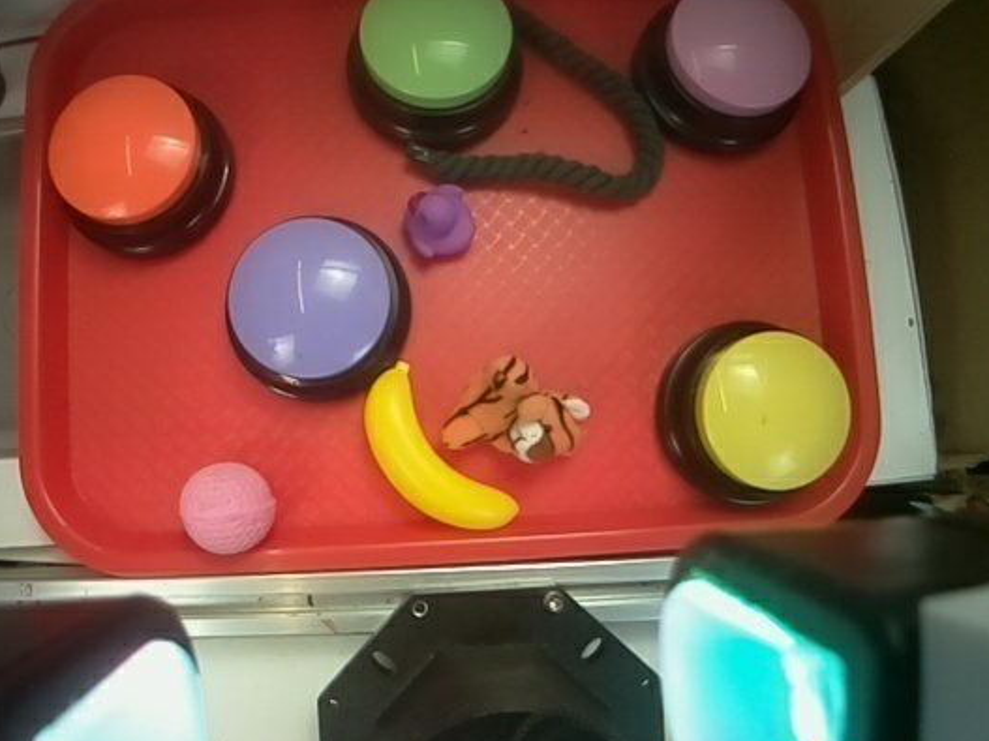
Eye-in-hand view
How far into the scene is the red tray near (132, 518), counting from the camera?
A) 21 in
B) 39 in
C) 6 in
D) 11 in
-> D)
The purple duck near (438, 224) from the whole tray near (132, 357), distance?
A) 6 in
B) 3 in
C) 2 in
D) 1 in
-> A)
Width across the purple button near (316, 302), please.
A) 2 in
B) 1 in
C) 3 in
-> C)
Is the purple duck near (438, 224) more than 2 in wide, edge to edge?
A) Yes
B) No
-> B)
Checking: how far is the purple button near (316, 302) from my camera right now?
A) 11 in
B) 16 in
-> A)
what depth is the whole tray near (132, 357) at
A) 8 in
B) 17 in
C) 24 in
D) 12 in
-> D)
